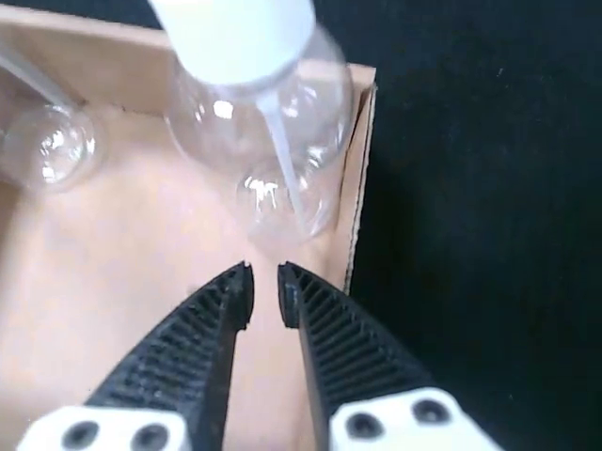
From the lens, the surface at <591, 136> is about 17.7 centimeters away.
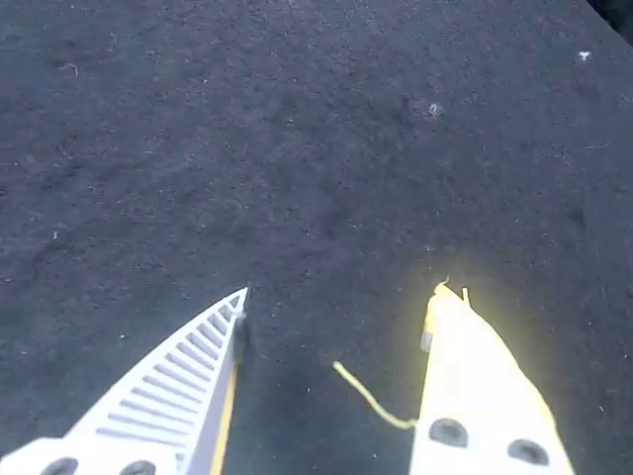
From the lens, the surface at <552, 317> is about 21.5 centimeters away.
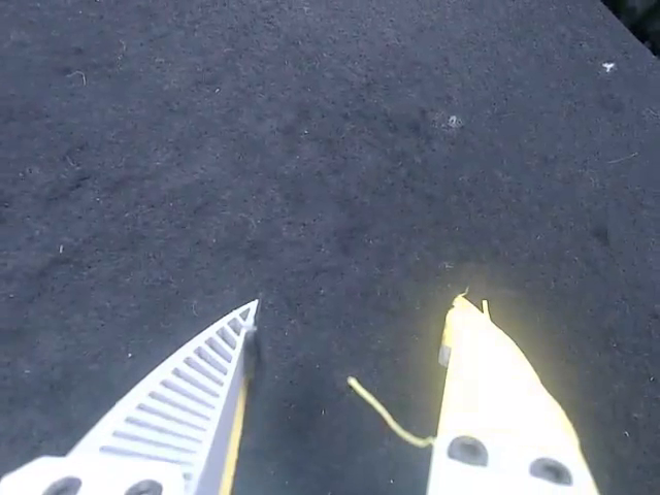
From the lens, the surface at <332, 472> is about 16.5 centimeters away.
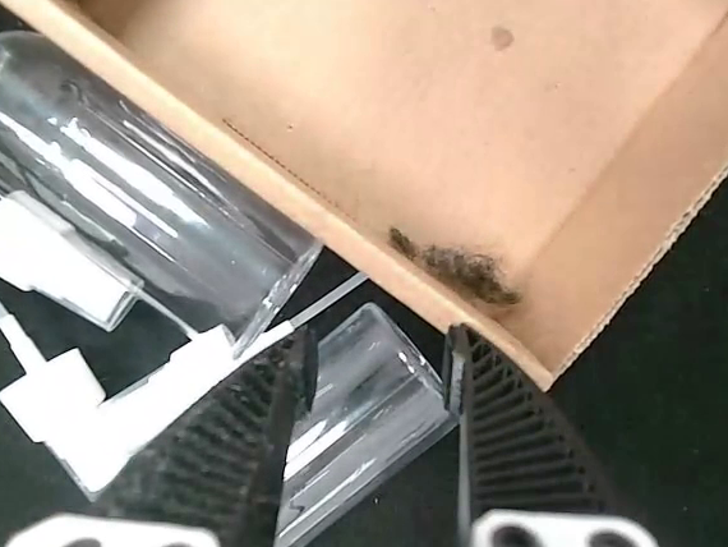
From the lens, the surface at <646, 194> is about 14.3 centimeters away.
